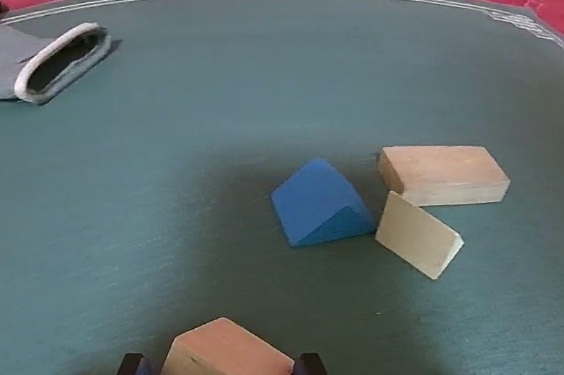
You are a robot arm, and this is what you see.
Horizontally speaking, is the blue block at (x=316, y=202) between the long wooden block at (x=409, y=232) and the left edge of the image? yes
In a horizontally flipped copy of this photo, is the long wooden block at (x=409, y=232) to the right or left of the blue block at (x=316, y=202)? left
